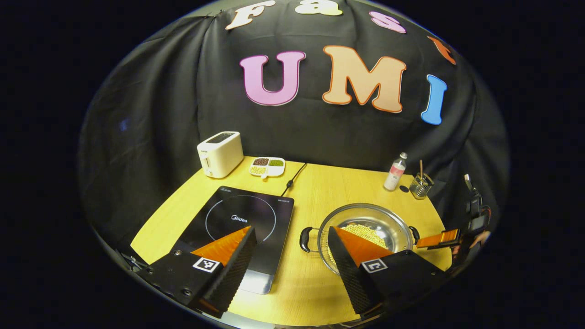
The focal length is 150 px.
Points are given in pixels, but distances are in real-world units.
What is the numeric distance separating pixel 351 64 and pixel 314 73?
0.516 ft

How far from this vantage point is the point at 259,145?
0.699 metres

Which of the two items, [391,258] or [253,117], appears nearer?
[391,258]

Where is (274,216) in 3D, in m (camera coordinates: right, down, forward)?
(-0.048, 0.146, 0.355)

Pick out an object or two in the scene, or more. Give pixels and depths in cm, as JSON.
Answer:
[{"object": "steel pot", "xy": [365, 233], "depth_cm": 32.8}, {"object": "table", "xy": [320, 183], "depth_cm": 57.9}]

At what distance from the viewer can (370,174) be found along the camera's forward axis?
64.7cm

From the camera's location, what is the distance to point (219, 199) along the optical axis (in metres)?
0.385

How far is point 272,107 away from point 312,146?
10.60 inches

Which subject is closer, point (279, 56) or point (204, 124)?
point (279, 56)

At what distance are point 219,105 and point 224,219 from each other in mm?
614

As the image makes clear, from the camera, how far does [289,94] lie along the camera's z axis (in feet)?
1.743

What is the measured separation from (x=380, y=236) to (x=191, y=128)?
39.14 inches

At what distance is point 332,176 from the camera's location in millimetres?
622

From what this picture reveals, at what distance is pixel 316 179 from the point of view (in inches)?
23.64

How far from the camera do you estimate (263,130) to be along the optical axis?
653 mm

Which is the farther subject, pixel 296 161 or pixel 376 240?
pixel 296 161

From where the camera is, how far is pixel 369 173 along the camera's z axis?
65.0cm

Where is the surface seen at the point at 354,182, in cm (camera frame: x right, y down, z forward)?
(26.4, 7.5, 58.5)
